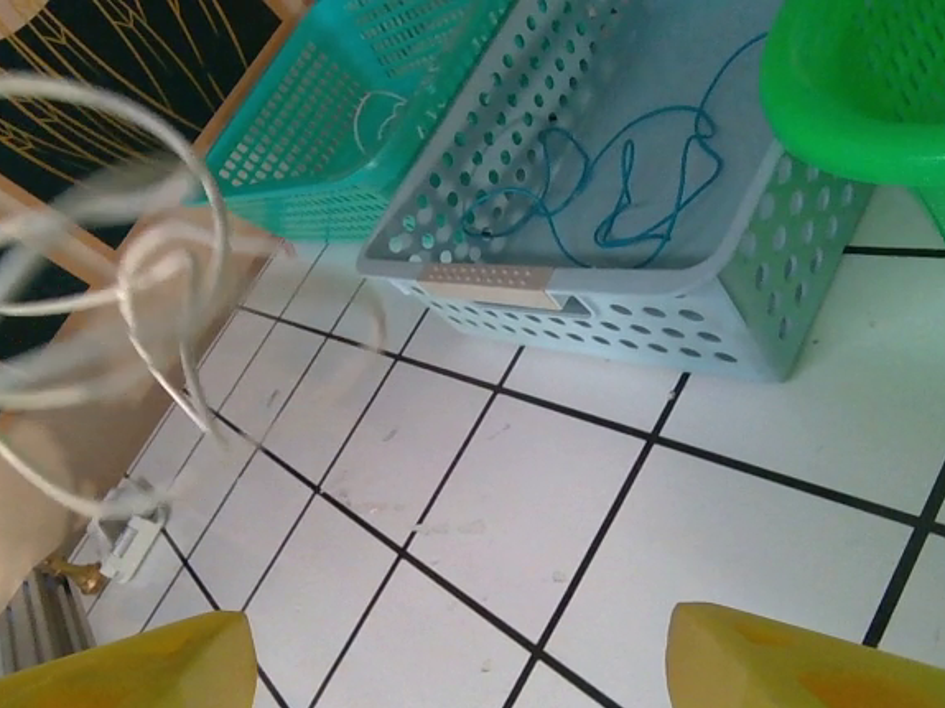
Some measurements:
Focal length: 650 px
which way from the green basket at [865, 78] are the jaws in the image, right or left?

Left

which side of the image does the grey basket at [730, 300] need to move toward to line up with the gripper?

Left

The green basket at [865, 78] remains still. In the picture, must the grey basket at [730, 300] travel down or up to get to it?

Up

